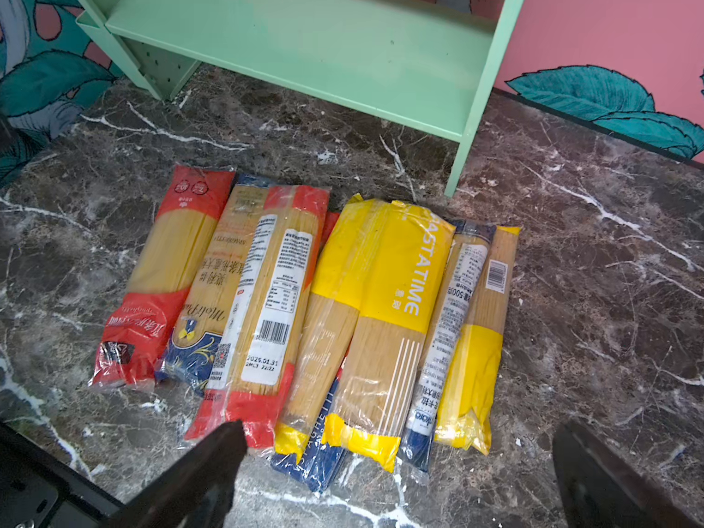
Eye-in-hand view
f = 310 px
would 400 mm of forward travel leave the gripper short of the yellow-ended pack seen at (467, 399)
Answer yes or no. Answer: No.
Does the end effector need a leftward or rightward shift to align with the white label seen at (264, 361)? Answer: It's left for the white label seen at (264, 361).
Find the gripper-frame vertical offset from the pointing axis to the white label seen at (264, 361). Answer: The TCP, moving up or down in the tool frame to center on the white label seen at (264, 361), needs to go 5.5 in down.
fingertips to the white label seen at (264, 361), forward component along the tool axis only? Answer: Still 7.0 in.
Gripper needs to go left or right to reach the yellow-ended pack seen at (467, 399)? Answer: I'm going with right.
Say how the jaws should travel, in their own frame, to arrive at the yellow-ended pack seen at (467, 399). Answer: The gripper should go 3.1 in to the right, 7.5 in down and 6.9 in forward.
